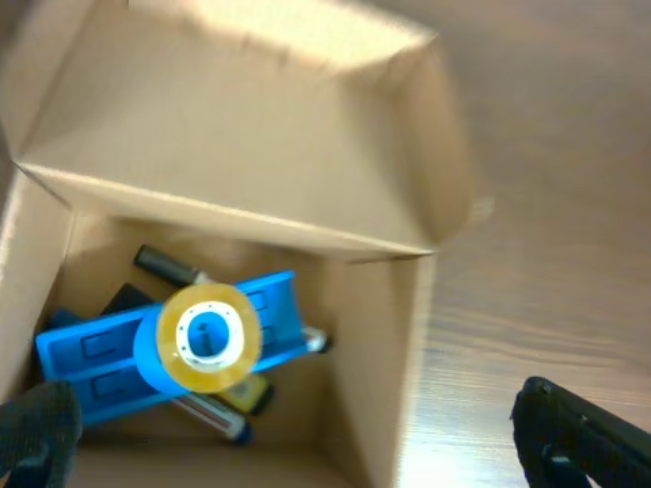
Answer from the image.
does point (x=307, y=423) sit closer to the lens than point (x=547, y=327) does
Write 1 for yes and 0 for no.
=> 1
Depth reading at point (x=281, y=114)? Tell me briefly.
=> 240mm from the camera.
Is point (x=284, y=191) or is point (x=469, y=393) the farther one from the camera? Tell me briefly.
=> point (x=469, y=393)
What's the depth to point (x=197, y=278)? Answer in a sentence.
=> The depth is 267mm.
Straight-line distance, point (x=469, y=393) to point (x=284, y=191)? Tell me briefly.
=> Approximately 240mm.
